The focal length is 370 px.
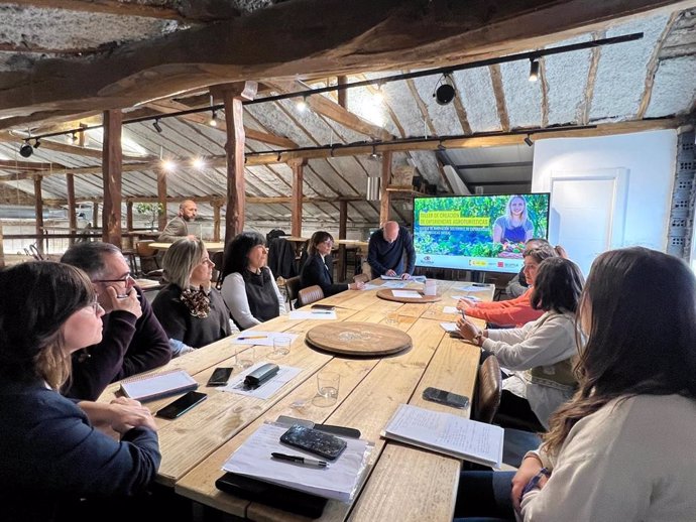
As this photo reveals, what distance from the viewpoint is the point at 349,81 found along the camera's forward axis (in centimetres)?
555

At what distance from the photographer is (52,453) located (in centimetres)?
77

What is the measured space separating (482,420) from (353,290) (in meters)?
2.22

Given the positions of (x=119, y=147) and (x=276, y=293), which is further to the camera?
(x=119, y=147)

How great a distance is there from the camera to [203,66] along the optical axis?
211 centimetres

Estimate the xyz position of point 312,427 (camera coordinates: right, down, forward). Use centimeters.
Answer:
(-10, 47, 104)

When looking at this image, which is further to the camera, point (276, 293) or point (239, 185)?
point (239, 185)

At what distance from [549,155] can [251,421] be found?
5.32 metres

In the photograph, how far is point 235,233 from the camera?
12.2 feet

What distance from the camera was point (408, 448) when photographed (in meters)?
1.02

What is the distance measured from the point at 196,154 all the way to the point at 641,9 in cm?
821

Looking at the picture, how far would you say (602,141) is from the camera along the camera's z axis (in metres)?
4.77

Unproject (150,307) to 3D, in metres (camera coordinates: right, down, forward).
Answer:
(-0.91, 0.22, 1.71)

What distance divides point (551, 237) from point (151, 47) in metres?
5.03

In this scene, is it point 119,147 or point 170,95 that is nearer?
point 170,95

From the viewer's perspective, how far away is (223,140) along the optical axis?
7410 millimetres

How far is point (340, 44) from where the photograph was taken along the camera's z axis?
1757 mm

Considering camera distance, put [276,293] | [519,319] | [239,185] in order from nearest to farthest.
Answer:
[519,319] < [276,293] < [239,185]

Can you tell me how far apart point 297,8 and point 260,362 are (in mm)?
1686

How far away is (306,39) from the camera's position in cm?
182

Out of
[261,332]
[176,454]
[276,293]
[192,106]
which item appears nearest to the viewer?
[176,454]

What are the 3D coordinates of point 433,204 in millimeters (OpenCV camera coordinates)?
(1286, -860, 5617)

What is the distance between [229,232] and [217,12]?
6.84 feet
